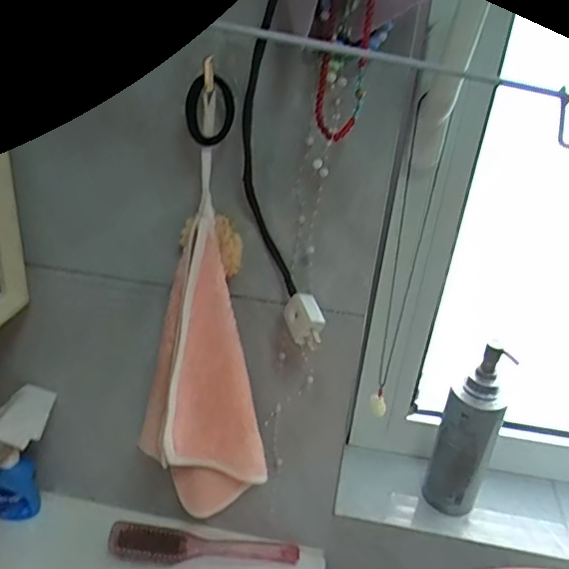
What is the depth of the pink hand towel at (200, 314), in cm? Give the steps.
Opposite edges: (202, 149), (261, 483)
Actual size ≈ 34.8 cm
Apparent size = √((261 − 202)² + (483 − 149)²) = 339 px
Focal length ≈ 570 px
Depth = focal length × actual size ÷ apparent size = 570 × 34.8 ÷ 339 = 58.5 cm
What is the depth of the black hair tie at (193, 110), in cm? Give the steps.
Opposite edges: (214, 74), (214, 146)
Actual size ≈ 6.1 cm
Apparent size = 146 − 74 = 72 px
Depth = focal length × actual size ÷ apparent size = 570 × 6.1 ÷ 72 = 48.3 cm
